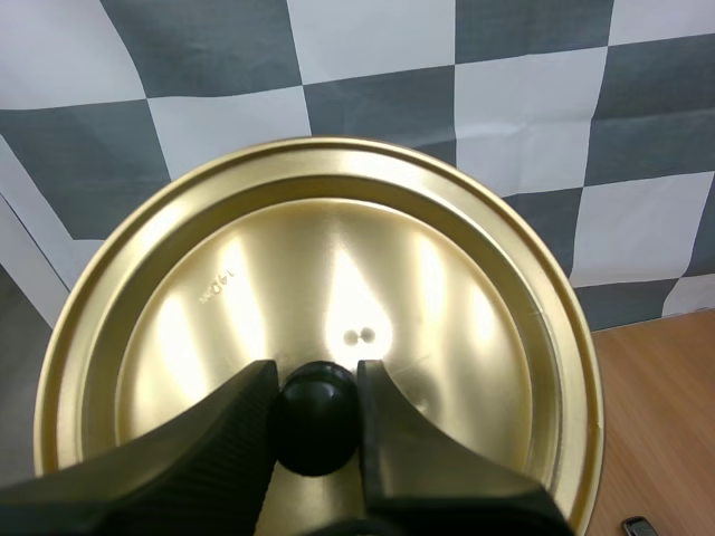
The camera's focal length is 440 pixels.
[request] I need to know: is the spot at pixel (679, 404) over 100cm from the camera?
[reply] No
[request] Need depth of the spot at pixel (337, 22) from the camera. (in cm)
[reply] 40.9cm
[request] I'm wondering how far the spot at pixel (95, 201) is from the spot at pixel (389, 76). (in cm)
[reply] 34.3cm
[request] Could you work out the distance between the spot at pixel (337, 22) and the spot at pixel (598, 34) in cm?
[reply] 26.0cm
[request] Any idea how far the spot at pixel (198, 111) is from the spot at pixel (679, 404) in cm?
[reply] 66.0cm
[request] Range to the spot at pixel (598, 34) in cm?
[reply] 43.1cm
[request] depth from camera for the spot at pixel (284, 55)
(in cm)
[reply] 41.6cm
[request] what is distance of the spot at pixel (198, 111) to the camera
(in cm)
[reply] 43.1cm
